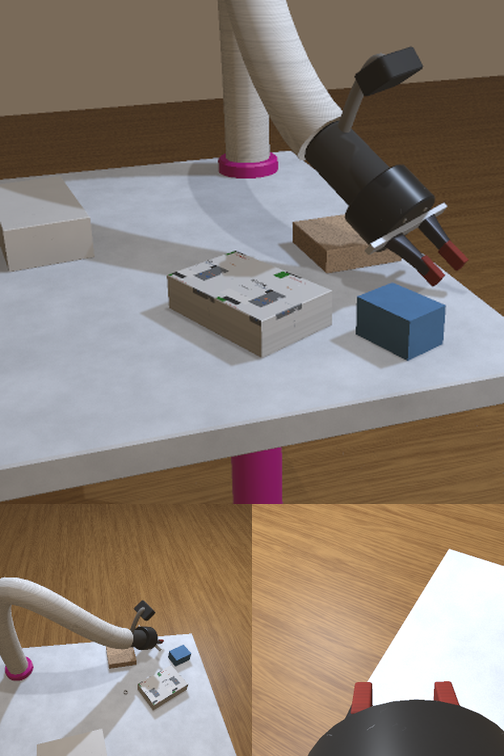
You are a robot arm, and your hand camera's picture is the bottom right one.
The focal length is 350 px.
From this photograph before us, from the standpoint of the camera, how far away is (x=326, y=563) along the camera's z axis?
1.272 meters

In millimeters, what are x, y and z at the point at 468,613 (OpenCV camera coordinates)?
(62, -11, 238)

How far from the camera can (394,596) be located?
1162 millimetres

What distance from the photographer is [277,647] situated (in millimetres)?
1090

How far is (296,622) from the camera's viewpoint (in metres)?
1.138

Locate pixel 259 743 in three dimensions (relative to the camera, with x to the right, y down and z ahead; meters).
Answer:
(-0.314, 0.300, 0.929)

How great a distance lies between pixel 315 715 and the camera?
0.957 meters

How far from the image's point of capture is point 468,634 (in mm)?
229

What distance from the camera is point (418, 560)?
4.078ft

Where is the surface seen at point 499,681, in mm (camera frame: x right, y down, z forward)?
(74, 31, 209)

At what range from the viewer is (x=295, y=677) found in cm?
102.8

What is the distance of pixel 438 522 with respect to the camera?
134.2 centimetres
